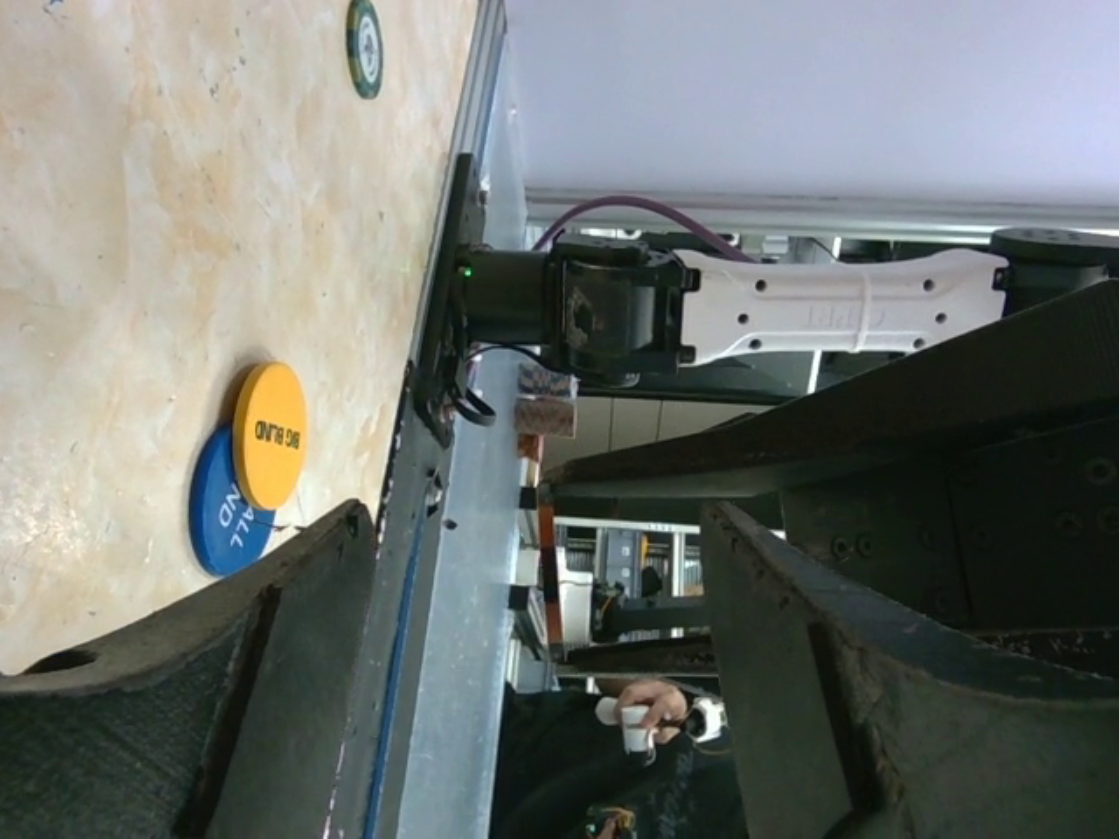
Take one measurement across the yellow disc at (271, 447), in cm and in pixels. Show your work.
Actual span ≈ 4.6 cm
Endpoints: (271, 364), (271, 509)
Apparent span = 509 - 364 = 145 px
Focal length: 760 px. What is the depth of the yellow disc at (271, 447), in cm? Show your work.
Depth = focal length × actual span / apparent span = 760 × 4.6 / 145 = 24.1 cm
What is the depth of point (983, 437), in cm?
15.5
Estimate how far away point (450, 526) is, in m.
0.511
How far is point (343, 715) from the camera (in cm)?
12.6
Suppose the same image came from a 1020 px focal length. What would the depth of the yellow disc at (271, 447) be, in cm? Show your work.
Depth = focal length × actual span / apparent span = 1020 × 4.6 / 145 = 32.4 cm
